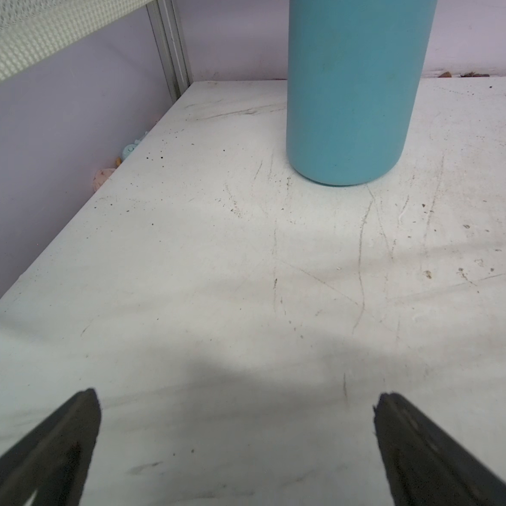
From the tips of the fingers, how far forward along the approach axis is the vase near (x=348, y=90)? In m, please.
0.151

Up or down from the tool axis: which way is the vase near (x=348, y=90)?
up

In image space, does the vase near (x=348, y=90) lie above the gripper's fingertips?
yes

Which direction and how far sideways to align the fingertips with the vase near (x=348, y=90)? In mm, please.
71 right

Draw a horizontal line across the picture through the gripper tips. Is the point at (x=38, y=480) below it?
yes

